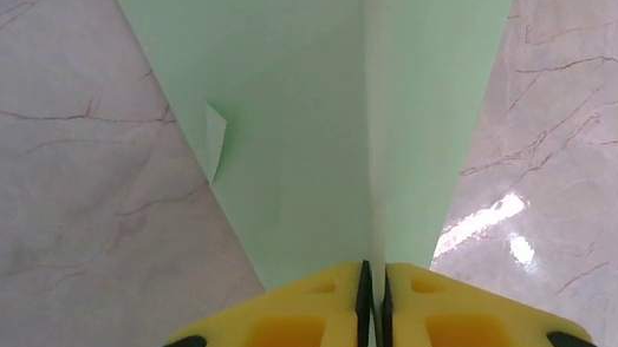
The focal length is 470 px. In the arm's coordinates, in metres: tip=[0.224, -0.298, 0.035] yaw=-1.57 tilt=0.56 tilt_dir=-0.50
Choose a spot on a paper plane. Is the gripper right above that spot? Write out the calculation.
Paper plane: pixel (272, 4)
Where the gripper would land: (350, 260)
Error right in the image ≈ -0.019 m
Error up in the image ≈ 0.060 m
Image right, in the arm's axes = (cos(yaw), sin(yaw)) = (cos(-1.57), sin(-1.57)) = (0.001, -1.000)
Image up, in the arm's axes = (-sin(yaw), cos(yaw)) = (1.000, 0.001)
Move = error right × image right + error up × image up = -0.019 × (0.001, -1.000) + 0.060 × (1.000, 0.001) = (0.060, 0.019) m
New position = tip + move = (0.224, -0.298) + (0.060, 0.019) = (0.284, -0.279) m
Length of the move = √(0.060² + 0.019²) = 0.063 m
Lined up (within 0.02 m)? 0.063 ≥ 0.02, so no
